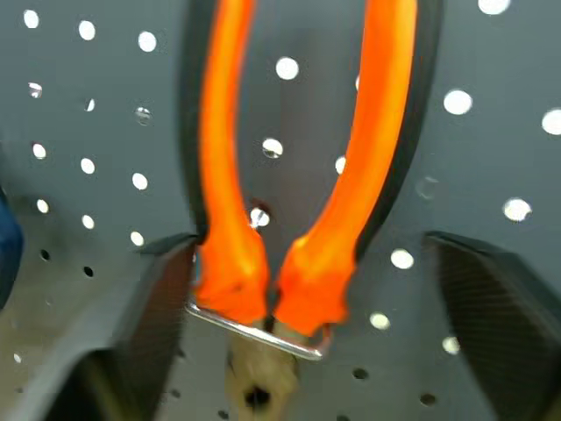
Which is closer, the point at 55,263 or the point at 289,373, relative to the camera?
the point at 289,373

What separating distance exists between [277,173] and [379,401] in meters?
0.089

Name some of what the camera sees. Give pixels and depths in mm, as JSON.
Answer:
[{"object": "pliers", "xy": [366, 160], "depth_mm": 73}]

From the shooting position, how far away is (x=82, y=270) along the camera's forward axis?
0.146m

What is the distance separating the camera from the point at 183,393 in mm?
149

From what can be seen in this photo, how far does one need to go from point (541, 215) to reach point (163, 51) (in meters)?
0.121

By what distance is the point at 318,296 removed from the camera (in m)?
0.084

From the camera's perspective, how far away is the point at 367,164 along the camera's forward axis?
0.074 m

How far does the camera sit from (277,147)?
109mm

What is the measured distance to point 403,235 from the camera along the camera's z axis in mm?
105

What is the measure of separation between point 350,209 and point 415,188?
3.5cm

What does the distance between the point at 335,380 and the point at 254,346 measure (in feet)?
0.113

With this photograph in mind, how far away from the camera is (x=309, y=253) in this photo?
8.1 centimetres

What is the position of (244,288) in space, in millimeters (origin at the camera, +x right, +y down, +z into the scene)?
(-8, 20, 88)

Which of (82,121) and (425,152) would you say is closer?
(425,152)

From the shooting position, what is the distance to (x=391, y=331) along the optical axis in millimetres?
114

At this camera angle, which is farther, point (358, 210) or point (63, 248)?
point (63, 248)

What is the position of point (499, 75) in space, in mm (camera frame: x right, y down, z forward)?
(57, -34, 87)
